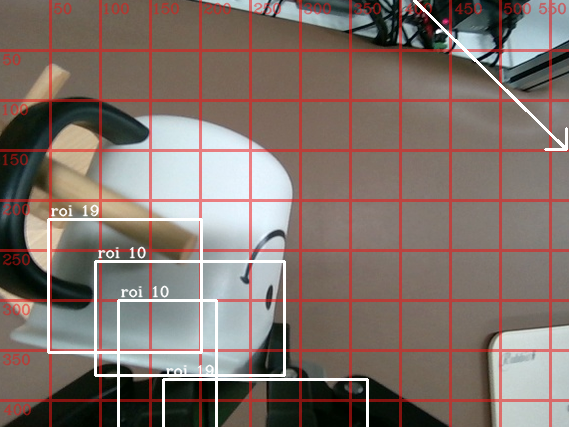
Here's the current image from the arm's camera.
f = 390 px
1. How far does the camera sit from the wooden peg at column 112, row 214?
The range from the camera to the wooden peg at column 112, row 214 is 100 mm.
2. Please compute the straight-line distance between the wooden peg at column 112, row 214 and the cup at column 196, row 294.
The estimated distance from the cup at column 196, row 294 to the wooden peg at column 112, row 214 is 35 mm.
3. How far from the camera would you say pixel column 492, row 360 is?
The camera depth at pixel column 492, row 360 is 592 mm.
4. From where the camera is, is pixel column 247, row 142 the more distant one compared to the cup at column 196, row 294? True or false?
True.
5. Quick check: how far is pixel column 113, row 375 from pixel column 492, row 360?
The straight-line distance between pixel column 113, row 375 and pixel column 492, row 360 is 634 mm.
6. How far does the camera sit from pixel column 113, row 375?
The z-distance from the camera to pixel column 113, row 375 is 110 mm.
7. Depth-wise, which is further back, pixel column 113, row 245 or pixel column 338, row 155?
Of the two, pixel column 113, row 245 and pixel column 338, row 155, the farther is pixel column 338, row 155.
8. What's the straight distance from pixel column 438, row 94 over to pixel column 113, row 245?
The 3D distance between pixel column 438, row 94 and pixel column 113, row 245 comes to 618 mm.
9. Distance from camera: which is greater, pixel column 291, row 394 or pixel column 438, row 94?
Of pixel column 291, row 394 and pixel column 438, row 94, the one with the larger depth is pixel column 438, row 94.
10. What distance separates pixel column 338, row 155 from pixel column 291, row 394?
Between pixel column 338, row 155 and pixel column 291, row 394, the distance is 449 mm.
